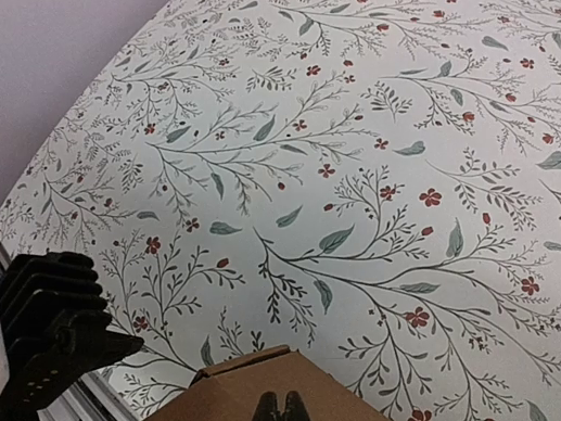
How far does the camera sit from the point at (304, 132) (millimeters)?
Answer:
about 349 mm
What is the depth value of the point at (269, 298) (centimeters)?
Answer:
about 28.3 cm
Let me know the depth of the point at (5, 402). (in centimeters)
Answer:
about 7.5 cm
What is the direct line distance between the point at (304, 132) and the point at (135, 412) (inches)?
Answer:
about 11.8 in
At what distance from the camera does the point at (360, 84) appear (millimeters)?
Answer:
about 357 mm
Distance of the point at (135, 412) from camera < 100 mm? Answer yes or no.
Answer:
no
